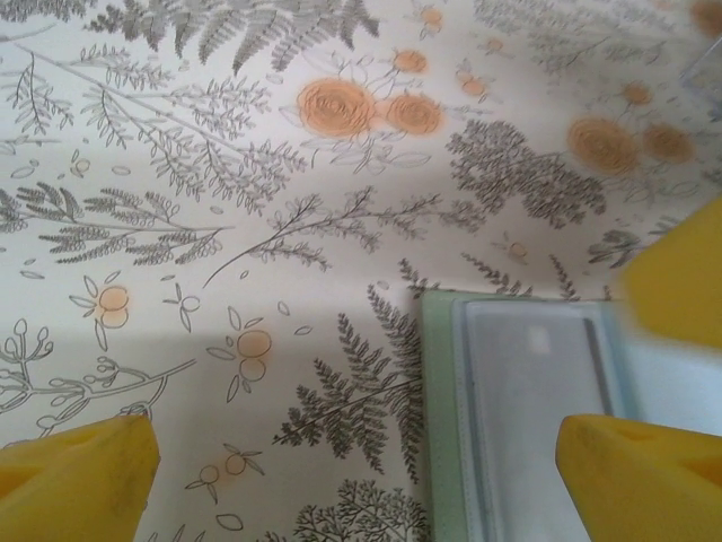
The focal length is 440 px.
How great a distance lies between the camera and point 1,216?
17.9 centimetres

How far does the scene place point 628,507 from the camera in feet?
0.243

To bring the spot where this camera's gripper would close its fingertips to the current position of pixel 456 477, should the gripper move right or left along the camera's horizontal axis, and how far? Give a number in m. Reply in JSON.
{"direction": "right", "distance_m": 0.031}

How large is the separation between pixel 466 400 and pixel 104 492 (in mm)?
122

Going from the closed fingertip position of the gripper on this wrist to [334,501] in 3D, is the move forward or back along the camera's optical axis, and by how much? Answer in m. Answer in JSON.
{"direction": "forward", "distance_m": 0.058}

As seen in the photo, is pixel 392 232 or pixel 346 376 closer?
pixel 346 376

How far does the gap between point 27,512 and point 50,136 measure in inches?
7.71

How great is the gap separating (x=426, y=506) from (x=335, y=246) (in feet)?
0.353

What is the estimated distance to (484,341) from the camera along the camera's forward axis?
172mm

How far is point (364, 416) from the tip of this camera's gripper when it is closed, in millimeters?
74

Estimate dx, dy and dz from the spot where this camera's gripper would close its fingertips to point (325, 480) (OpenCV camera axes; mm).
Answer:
(-16, 39, 61)

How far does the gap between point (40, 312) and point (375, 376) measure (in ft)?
0.427

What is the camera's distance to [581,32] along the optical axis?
0.281 m

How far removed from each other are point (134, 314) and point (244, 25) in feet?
0.566

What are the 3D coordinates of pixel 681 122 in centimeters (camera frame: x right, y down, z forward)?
(18.8, -8.8, 25.7)

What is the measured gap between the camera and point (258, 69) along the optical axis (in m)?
0.231

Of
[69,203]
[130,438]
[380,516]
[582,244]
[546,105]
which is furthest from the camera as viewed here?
[546,105]

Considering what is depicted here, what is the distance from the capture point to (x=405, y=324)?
182mm

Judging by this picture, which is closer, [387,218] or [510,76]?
[387,218]

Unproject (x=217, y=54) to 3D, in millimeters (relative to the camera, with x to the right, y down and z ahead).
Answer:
(-79, -115, 232)

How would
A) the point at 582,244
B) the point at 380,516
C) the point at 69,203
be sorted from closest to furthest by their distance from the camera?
1. the point at 380,516
2. the point at 69,203
3. the point at 582,244

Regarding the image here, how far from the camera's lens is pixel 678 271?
80mm

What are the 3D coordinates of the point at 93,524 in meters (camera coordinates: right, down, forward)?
(-0.044, 0.041, 0.071)

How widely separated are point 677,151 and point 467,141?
125mm

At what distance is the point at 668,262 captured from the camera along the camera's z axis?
0.268ft

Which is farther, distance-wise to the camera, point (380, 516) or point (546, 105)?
point (546, 105)

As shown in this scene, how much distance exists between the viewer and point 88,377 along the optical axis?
6.22 inches
